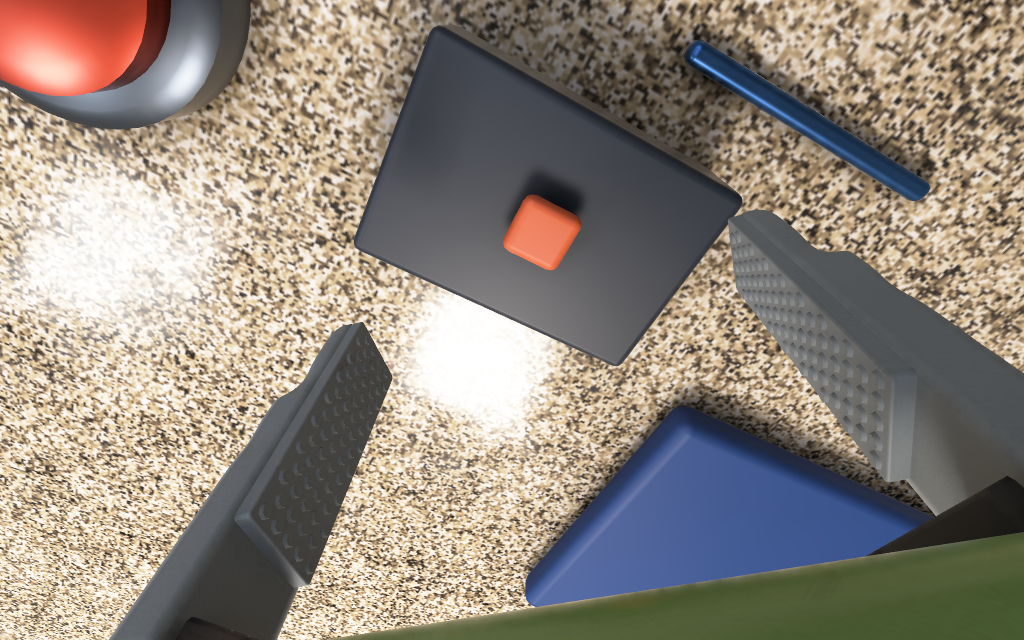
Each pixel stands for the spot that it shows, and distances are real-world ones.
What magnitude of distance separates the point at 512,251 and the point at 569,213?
0.026 m

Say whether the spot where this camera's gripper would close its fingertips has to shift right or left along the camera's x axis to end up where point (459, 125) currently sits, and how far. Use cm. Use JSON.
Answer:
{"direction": "left", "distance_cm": 2.8}

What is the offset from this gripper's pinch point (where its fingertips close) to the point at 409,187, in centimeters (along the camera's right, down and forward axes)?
(-4.8, -4.6, 4.7)

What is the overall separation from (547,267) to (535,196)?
2.7 cm

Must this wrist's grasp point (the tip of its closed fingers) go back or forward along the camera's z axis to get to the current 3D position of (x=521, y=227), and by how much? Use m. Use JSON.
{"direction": "forward", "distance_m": 0.041}

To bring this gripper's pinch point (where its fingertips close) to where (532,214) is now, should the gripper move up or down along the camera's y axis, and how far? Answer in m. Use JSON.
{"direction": "up", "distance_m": 0.034}

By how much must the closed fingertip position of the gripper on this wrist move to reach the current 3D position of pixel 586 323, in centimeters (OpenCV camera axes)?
(2.3, 0.6, 7.4)

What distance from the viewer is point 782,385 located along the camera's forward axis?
0.294 metres

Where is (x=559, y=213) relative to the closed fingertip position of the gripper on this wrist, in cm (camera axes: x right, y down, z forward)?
(0.8, -3.5, 3.9)

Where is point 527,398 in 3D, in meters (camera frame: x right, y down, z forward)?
(0.009, 0.047, 0.305)

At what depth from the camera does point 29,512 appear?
1.230 ft

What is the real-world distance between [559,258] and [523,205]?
2.4cm

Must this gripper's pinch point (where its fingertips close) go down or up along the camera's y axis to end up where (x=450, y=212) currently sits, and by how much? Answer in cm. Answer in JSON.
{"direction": "up", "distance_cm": 3.8}

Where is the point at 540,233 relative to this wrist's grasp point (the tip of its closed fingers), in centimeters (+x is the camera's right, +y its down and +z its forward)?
(0.2, -2.8, 4.2)

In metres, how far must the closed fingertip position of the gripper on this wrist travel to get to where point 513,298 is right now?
0.070

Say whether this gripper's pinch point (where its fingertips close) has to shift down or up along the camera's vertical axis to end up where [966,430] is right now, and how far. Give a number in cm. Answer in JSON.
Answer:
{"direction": "down", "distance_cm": 1.8}

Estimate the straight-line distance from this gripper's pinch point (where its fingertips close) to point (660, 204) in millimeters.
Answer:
78

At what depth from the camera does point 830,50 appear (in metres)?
0.209

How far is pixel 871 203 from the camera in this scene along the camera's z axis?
0.786 feet

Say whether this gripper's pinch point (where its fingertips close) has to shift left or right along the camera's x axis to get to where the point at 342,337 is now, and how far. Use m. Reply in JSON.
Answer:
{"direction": "left", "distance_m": 0.057}
